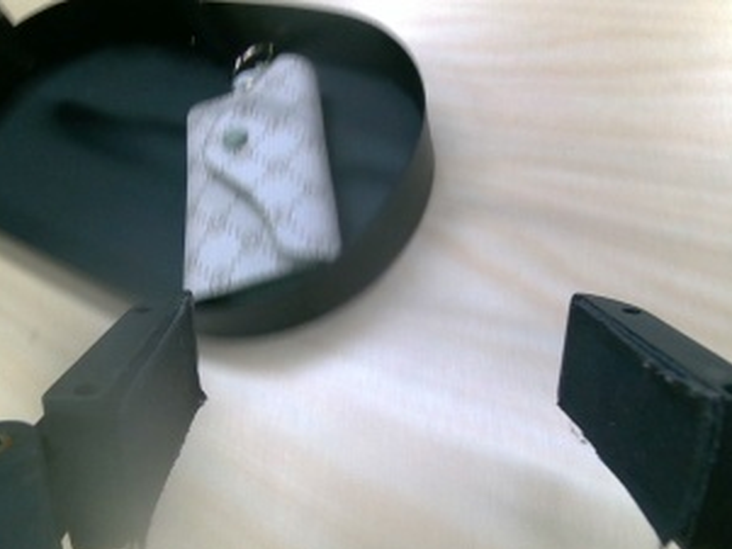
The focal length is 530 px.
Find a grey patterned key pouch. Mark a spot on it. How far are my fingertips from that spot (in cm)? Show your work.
Where the fingertips would meet: pixel (373, 331), depth ≈ 11.2 cm
Grey patterned key pouch: pixel (263, 231), depth ≈ 19.2 cm
Forward = object depth - fingertip depth = 19.2 - 11.2 = 8.0 cm
Right of the fingertips ≈ -3.3 cm
Down from the fingertips ≈ -3.0 cm
Distance = √(forward² + right² + down²) = √(8.0² + (-3.3)² + (-3.0)²) = 9.2 cm
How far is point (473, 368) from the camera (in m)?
0.170
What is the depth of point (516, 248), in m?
0.185
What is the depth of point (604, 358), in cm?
8.6
